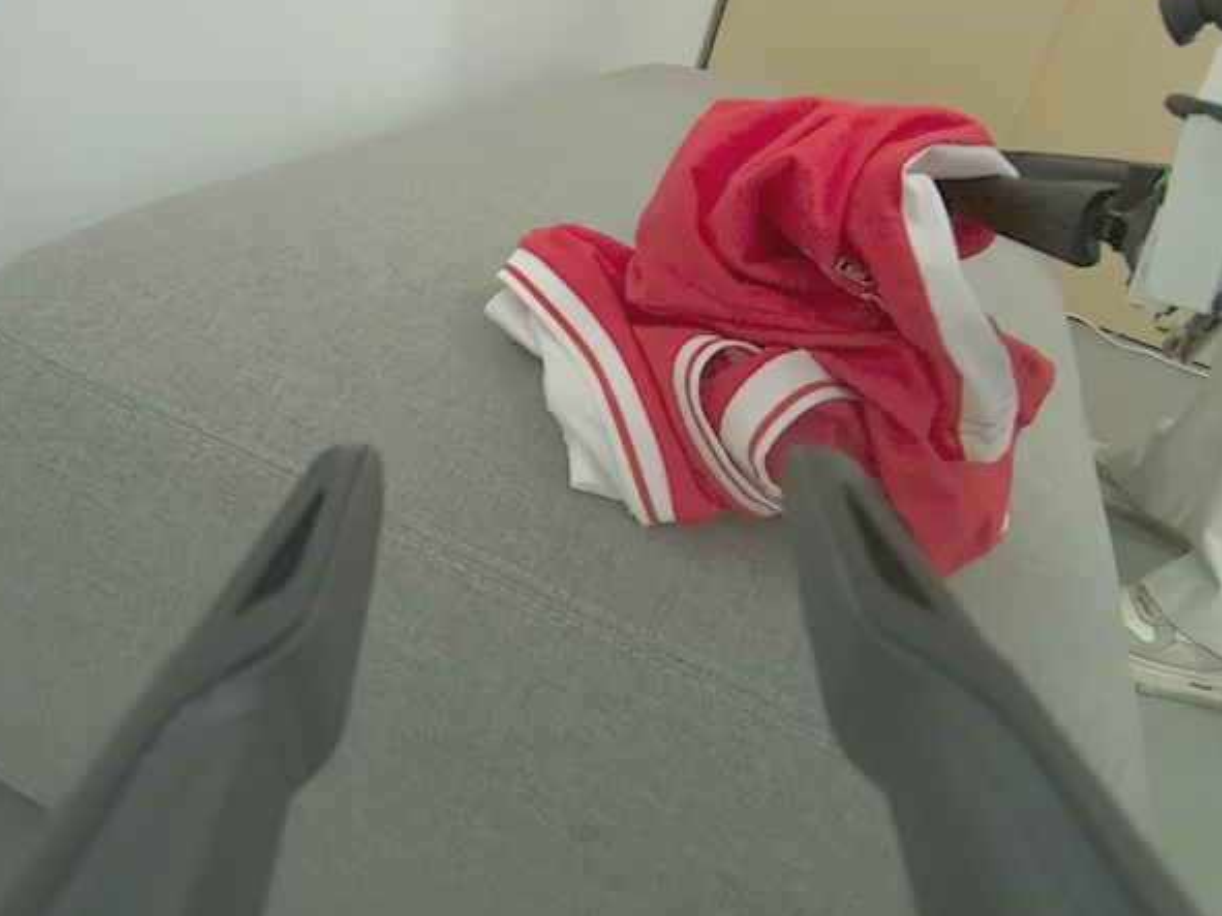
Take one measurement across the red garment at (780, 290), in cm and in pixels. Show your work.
Real size ≈ 14.2 cm
Edges: (743, 511), (812, 101)
Apparent size = √((812 − 743)² + (511 − 101)²) = 416 px
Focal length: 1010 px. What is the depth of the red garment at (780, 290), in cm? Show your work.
Depth = focal length × real size / apparent size = 1010 × 14.2 / 416 = 34.5 cm
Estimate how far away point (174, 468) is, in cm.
37.7
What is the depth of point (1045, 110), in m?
1.465
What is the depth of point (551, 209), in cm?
57.8
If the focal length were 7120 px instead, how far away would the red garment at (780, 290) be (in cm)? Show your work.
Depth = focal length × real size / apparent size = 7120 × 14.2 / 416 = 243.0 cm
